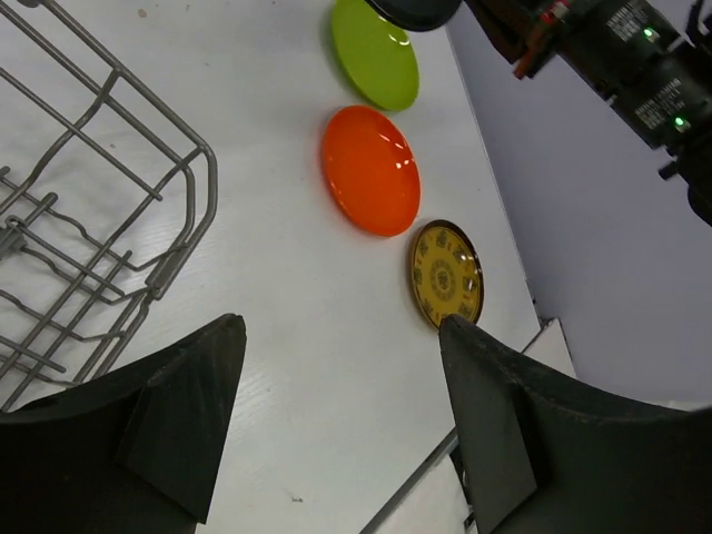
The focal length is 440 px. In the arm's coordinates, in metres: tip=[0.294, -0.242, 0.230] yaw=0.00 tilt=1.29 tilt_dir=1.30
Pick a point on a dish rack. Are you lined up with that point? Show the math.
Dish rack: at (97, 280)
Where the gripper would land if lowered vertically: (141, 364)
Offset right in the image ≈ -0.038 m
Offset up in the image ≈ 0.051 m
Image right, in the arm's axes = (cos(yaw), sin(yaw)) = (cos(0.00), sin(0.00)) = (1.000, 0.000)
Image up, in the arm's axes = (-sin(yaw), cos(yaw)) = (0.000, 1.000)
Move = offset right * image right + offset up * image up = -0.038 * (1.000, 0.000) + 0.051 * (0.000, 1.000) = (-0.038, 0.051) m
New position = tip + move = (0.294, -0.242) + (-0.038, 0.051) = (0.256, -0.191) m
Distance to move = sqrt((-0.038)^2 + 0.051^2) = 0.064 m
Lined up (within 0.02 m)? 0.064 >= 0.02, so no
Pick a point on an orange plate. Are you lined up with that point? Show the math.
Orange plate: at (369, 167)
Where the gripper would land if lowered vertically: (141, 364)
Offset right in the image ≈ 0.212 m
Offset up in the image ≈ 0.232 m
Image right, in the arm's axes = (cos(yaw), sin(yaw)) = (cos(0.00), sin(0.00)) = (1.000, 0.000)
Image up, in the arm's axes = (-sin(yaw), cos(yaw)) = (0.000, 1.000)
Move = offset right * image right + offset up * image up = 0.212 * (1.000, 0.000) + 0.232 * (0.000, 1.000) = (0.212, 0.232) m
New position = tip + move = (0.294, -0.242) + (0.212, 0.232) = (0.506, -0.010) m
Distance to move = sqrt(0.212^2 + 0.232^2) = 0.314 m
Lined up (within 0.02 m)? 0.314 >= 0.02, so no
